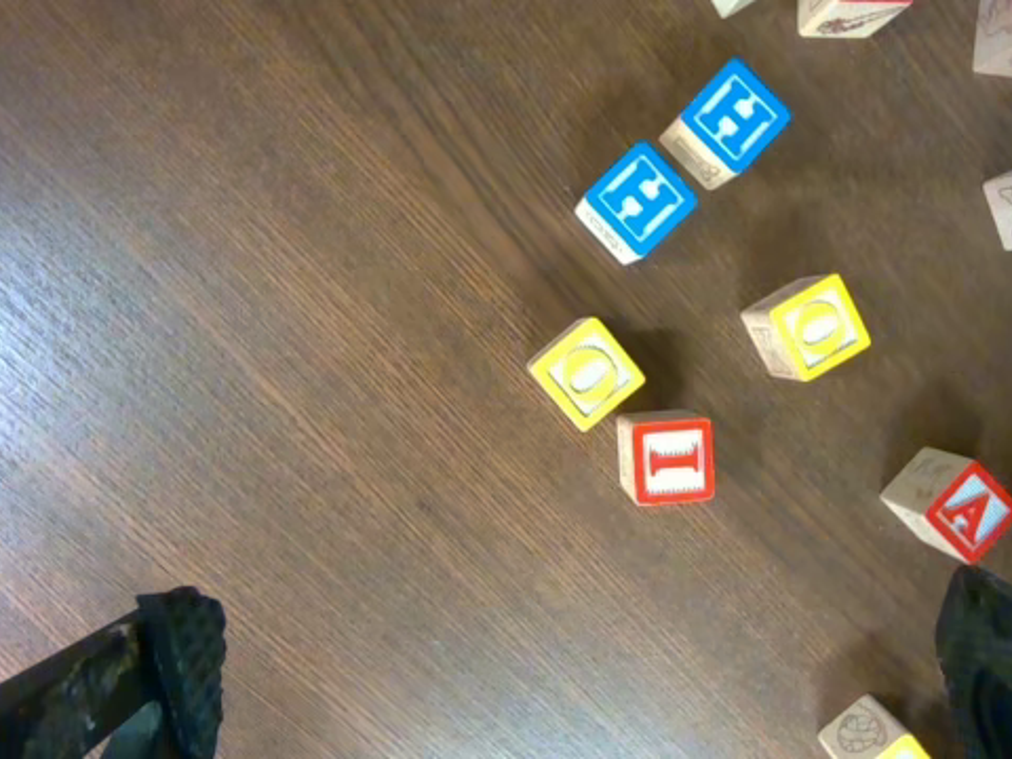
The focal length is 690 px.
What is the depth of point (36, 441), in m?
0.26
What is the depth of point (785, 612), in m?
0.29
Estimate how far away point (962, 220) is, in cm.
28.5
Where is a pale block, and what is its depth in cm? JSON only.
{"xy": [665, 439], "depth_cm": 24.9}
